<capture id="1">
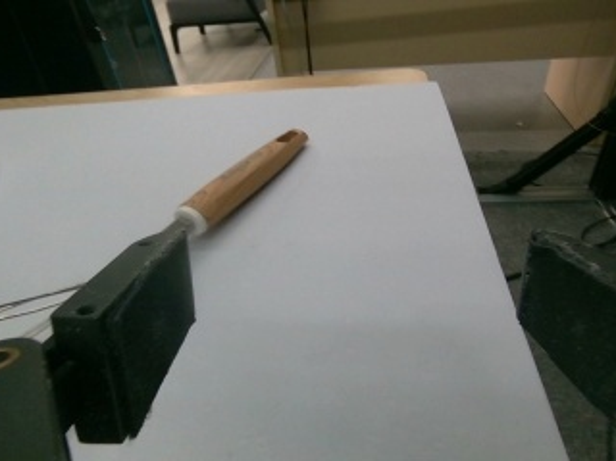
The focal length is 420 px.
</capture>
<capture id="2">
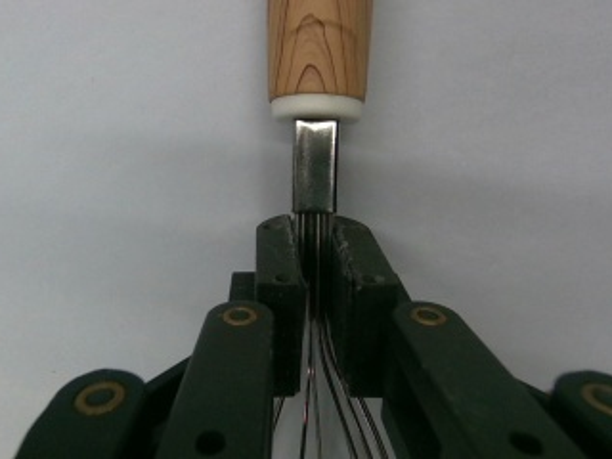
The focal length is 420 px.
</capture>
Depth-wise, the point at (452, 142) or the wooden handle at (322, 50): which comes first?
the wooden handle at (322, 50)

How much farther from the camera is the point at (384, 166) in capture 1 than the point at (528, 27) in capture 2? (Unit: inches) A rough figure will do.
7 inches

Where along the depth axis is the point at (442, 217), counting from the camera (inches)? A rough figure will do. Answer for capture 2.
4 inches

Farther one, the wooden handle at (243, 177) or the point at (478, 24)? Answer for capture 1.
the point at (478, 24)

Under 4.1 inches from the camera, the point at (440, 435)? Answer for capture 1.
no

